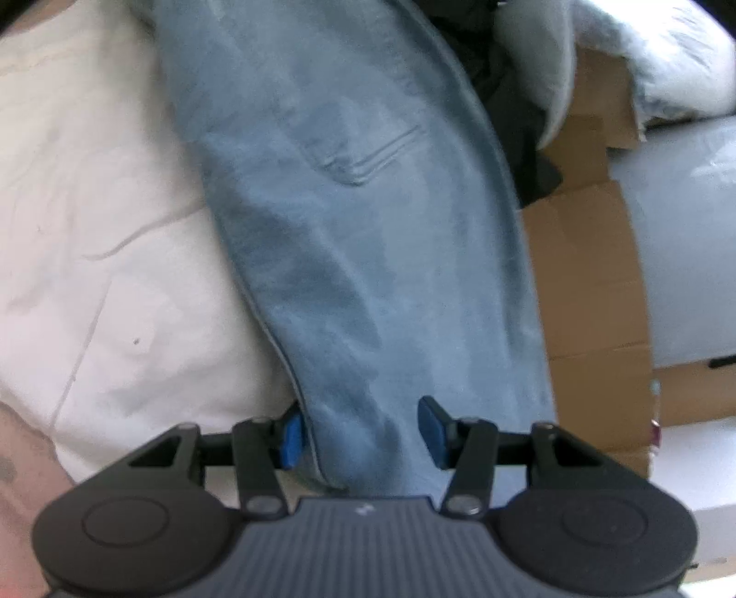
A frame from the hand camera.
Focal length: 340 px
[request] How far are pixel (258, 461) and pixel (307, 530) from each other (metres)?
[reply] Somewhere around 0.029 m.
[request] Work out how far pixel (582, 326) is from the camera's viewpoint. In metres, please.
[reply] Approximately 0.514 m.
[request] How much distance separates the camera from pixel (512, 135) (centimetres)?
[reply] About 26.7 cm from the camera.
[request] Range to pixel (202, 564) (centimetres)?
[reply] Estimated at 4.1 cm.
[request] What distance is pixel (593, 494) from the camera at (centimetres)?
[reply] 5.4 cm, roughly.
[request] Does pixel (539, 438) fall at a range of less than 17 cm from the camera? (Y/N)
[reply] Y
